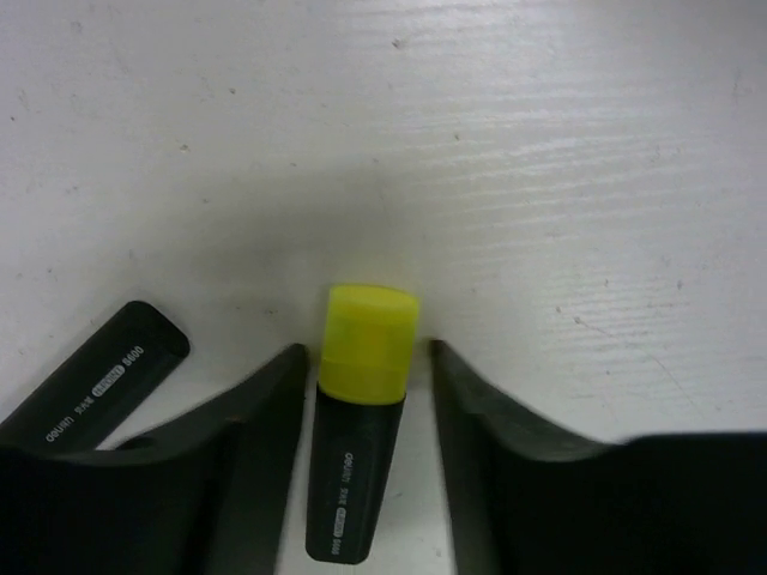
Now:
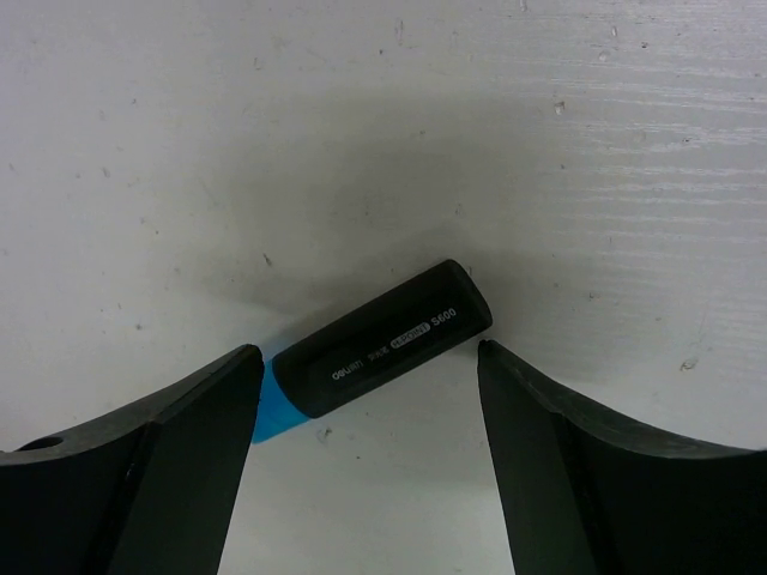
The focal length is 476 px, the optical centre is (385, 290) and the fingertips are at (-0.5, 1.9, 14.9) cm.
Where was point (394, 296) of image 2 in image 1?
[88, 345]
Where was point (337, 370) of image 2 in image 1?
[50, 432]
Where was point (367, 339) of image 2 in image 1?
[70, 395]
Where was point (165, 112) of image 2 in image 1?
out of view
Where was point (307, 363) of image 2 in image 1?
[26, 433]
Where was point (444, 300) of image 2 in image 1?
[127, 340]
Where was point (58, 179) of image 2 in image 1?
out of view
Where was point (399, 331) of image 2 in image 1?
[96, 379]
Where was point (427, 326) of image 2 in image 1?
[121, 368]
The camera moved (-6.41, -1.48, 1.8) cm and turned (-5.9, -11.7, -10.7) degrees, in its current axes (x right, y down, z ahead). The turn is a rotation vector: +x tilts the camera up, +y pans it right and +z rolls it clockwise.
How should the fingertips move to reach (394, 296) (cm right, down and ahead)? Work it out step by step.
Match in image 1: (88, 345)
Lens distortion: small
Corrected for the turn = (88, 345) rotated by (5.9, 11.7, 10.7) degrees = (209, 251)
Disparity in x = 209 - 394 = -185 px
Pixels from centre = 209 - 385 = -176 px
Depth = (focal length · move right - pixels from centre · move ahead) / disparity = (476 · (-6.41) - (-176) · 1.8) / (-185) = (-3051.16 - (-316.8)) / (-185) = -2734.36 / (-185) = 14.8 cm
Right of the camera = (x - centre x) · depth / focal length = (394 - 385) · 14.8 / 476 = 0.3 cm
Down from the camera = (y - centre y) · depth / focal length = (296 - 290) · 14.8 / 476 = 0.2 cm
Offset = (right, down, depth) - fingertips = (0.3, 0.2, 14.8) - (-0.5, 1.9, 14.9) = (0.8, -1.7, -0.1) cm
If I closed now, would that point be between the fingertips? maybe
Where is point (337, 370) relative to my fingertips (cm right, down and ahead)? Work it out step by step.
Match in image 1: (50, 432)
Lens distortion: small
Corrected for the turn = (50, 432) rotated by (5.9, 11.7, 10.7) degrees = (170, 320)
Disparity in x = 170 - 337 = -167 px
Pixels from centre = 170 - 385 = -215 px
Depth = (focal length · move right - pixels from centre · move ahead) / disparity = (476 · (-6.41) - (-215) · 1.8) / (-167) = (-3051.16 - (-387)) / (-167) = -2664.16 / (-167) = 16.0 cm
Right of the camera = (x - centre x) · depth / focal length = (337 - 385) · 16.0 / 476 = -1.6 cm
Down from the camera = (y - centre y) · depth / focal length = (370 - 290) · 16.0 / 476 = 2.7 cm
Offset = (right, down, depth) - fingertips = (-1.6, 2.7, 16.0) - (-0.5, 1.9, 14.9) = (-1.1, 0.8, 1.1) cm
If I closed now, would that point be between the fingertips? maybe
